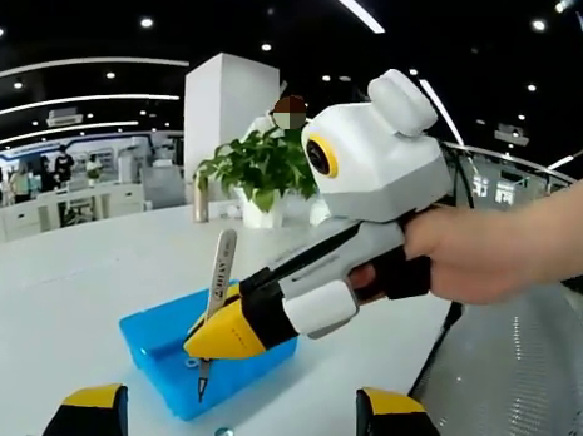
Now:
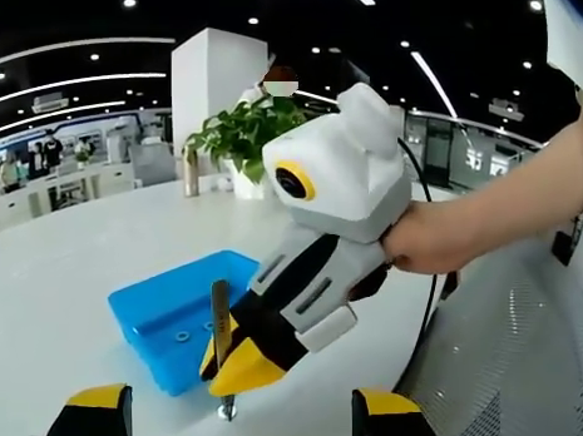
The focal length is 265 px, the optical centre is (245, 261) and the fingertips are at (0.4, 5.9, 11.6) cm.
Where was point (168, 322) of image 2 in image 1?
[178, 348]
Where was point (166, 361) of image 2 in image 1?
[176, 386]
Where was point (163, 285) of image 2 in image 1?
[173, 311]
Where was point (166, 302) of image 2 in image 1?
[176, 329]
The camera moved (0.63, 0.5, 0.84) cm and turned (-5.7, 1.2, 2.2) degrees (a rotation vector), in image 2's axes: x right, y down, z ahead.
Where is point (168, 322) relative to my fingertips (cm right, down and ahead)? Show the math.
Same point in image 1: (178, 348)
Lens distortion: small
Corrected for the turn = (178, 348) rotated by (5.7, -1.2, -2.2) degrees = (177, 323)
Parallax in x = 177 − 168 = 9 px, too small to triangulate
Depth ≈ 28.8 cm
Right of the camera ≈ -8.7 cm
Down from the camera ≈ 6.9 cm
Offset = (right, down, depth) − fingertips = (-8.7, 6.9, 28.8) − (0.4, 5.9, 11.6) = (-9.1, 1.0, 17.2) cm
If I closed now, would that point be between the fingertips? no
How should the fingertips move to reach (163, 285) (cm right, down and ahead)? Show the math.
Same point in image 1: (173, 311)
Lens distortion: small
Corrected for the turn = (173, 311) rotated by (5.7, -1.2, -2.2) degrees = (170, 287)
Parallax in x = 170 − 163 = 7 px, too small to triangulate
Depth ≈ 28.7 cm
Right of the camera ≈ -9.2 cm
Down from the camera ≈ 2.6 cm
Offset = (right, down, depth) − fingertips = (-9.2, 2.6, 28.7) − (0.4, 5.9, 11.6) = (-9.6, -3.3, 17.1) cm
If I closed now, would that point be between the fingertips? no
